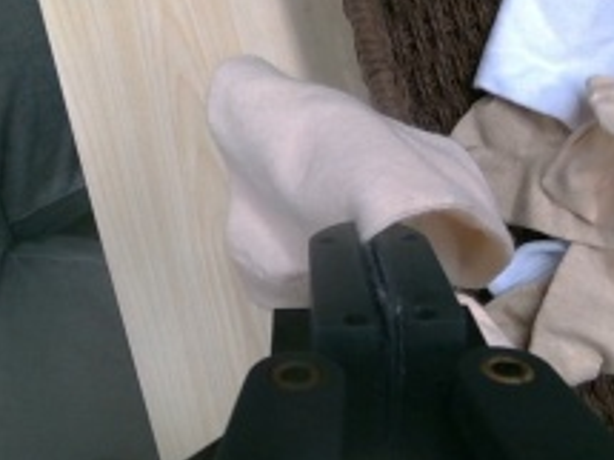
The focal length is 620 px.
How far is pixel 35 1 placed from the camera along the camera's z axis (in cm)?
45.4

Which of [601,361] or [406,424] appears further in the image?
[601,361]

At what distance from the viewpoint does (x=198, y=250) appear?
1.163ft

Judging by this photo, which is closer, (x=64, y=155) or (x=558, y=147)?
(x=558, y=147)

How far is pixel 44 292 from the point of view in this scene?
46.7 cm

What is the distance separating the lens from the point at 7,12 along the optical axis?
1.475 feet

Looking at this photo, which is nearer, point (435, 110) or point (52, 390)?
point (435, 110)

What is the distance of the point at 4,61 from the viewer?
443 mm

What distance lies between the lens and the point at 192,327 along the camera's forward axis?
0.355 m

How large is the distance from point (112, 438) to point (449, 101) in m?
0.335

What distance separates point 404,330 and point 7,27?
1.507ft

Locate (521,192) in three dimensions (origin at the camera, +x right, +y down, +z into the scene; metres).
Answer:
(0.113, -0.019, 0.326)

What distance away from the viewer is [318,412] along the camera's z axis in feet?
0.215

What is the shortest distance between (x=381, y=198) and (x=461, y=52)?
0.785 feet

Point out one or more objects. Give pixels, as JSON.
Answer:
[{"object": "beige sock", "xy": [332, 175]}]

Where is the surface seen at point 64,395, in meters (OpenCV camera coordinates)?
(-0.176, 0.121, 0.447)

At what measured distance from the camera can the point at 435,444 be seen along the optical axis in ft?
0.271

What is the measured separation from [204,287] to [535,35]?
0.224 m
